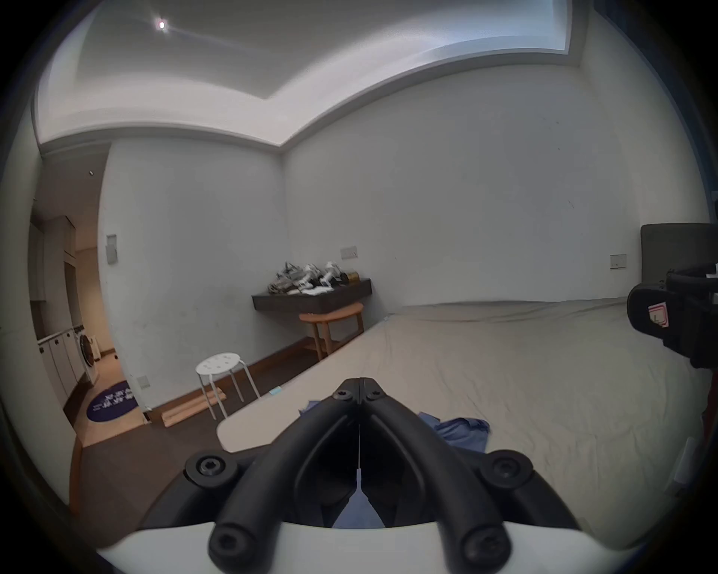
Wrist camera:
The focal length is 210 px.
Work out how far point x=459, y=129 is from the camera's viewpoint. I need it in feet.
Approximately 3.8 feet.
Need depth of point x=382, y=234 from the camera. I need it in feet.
Roughly 5.5 feet.
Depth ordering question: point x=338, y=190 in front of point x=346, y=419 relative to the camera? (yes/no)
no
